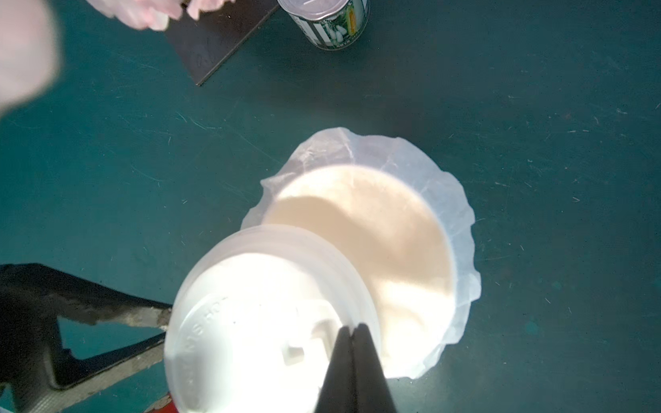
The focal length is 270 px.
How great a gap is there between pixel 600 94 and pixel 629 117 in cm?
3.1

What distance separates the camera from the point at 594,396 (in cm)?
24.9

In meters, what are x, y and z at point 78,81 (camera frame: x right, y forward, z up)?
(-0.333, 0.372, 0.154)

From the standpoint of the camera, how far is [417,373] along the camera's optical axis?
0.380 feet

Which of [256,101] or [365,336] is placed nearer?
[365,336]

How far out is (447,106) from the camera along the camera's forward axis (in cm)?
25.5

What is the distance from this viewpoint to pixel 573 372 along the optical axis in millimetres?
251

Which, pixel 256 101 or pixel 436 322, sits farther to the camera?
pixel 256 101

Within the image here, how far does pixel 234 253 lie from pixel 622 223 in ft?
1.07

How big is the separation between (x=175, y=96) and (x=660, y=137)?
0.49 meters

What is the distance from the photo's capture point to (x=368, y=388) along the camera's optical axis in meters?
0.07

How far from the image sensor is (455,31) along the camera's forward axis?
0.25 m

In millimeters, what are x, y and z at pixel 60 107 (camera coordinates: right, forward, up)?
(-366, 384, 126)

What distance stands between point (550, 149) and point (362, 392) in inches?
10.78

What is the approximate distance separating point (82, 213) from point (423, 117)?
46.3 centimetres

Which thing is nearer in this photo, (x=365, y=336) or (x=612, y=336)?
(x=365, y=336)

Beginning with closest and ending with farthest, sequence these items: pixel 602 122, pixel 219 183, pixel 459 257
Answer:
pixel 459 257 → pixel 602 122 → pixel 219 183

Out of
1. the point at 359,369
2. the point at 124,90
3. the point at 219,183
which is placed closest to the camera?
the point at 359,369

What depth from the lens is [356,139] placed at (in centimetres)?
11.2

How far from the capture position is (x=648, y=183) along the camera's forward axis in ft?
0.71

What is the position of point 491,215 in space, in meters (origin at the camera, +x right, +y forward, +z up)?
(0.159, 0.255, -0.008)

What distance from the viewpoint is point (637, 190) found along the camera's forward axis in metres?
0.22

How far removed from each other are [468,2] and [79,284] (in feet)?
1.14
